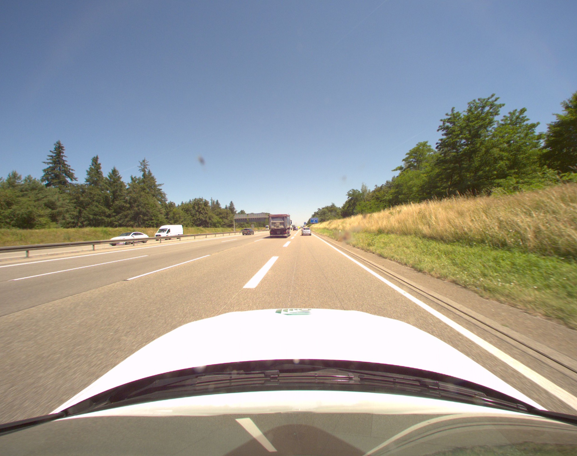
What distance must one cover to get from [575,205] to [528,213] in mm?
891

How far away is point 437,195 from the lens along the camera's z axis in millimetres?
29284

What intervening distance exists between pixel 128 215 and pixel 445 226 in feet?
261

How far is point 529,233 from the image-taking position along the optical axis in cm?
582

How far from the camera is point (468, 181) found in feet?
82.8

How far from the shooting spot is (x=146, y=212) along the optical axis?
241ft

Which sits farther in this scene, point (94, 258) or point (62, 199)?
point (62, 199)

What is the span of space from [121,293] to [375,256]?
9.72 meters

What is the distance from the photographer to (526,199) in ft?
23.5

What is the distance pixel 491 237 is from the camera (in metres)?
6.78

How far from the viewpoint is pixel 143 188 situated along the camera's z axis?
254ft

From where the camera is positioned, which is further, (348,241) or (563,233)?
(348,241)

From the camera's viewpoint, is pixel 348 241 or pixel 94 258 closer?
pixel 94 258

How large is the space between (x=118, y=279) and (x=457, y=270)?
32.2 feet

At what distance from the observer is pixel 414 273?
6803mm

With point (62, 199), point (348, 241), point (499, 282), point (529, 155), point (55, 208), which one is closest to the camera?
point (499, 282)

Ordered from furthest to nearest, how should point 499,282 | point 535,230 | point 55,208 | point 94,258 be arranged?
point 55,208
point 94,258
point 535,230
point 499,282

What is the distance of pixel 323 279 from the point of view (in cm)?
621

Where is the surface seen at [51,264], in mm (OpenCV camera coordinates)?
(-10754, 1641, 10176)

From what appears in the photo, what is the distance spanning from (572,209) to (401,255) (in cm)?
480

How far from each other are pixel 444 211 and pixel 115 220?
80.8 m

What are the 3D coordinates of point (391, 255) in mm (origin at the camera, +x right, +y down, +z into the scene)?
(4477, 1181, 9476)

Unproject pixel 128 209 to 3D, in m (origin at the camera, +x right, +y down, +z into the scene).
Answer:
(-49.22, -5.53, 68.56)
